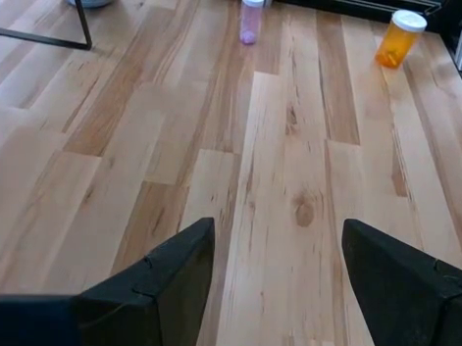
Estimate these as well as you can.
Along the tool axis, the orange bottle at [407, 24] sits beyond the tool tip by 374 mm.
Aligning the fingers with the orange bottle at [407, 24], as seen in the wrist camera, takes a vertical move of 106 mm up.
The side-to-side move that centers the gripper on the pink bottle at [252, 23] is 17 mm to the left.
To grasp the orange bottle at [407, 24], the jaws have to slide right.
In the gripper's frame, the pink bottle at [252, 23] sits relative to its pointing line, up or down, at 109 mm up.
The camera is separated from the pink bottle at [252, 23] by 434 mm.
